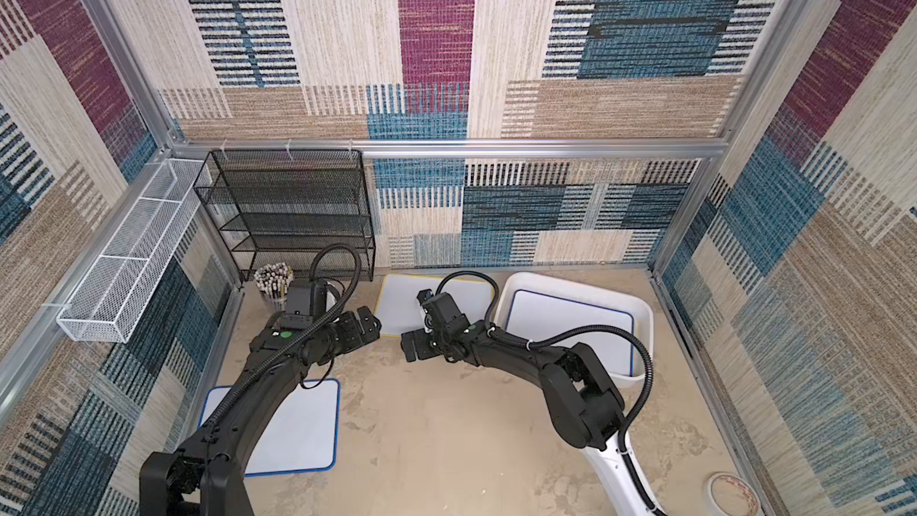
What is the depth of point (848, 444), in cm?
70.6
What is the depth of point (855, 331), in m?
0.687
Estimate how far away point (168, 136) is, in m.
0.916
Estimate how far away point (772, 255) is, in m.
0.858
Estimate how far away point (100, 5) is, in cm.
73.5
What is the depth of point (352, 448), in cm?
92.3
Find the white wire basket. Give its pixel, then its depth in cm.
(108, 304), 71.4 cm
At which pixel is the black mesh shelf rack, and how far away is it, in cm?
(305, 209), 110.8 cm
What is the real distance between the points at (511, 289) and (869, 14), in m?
0.752
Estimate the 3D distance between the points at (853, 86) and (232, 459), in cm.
101.8
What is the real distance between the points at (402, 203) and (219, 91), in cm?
44.9
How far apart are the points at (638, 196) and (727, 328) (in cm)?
37.5
